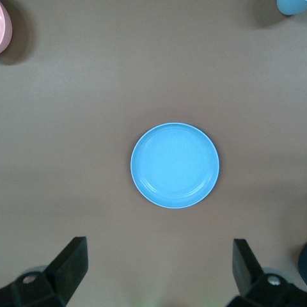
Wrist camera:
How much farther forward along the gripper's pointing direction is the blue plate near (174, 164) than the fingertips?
41.0 cm
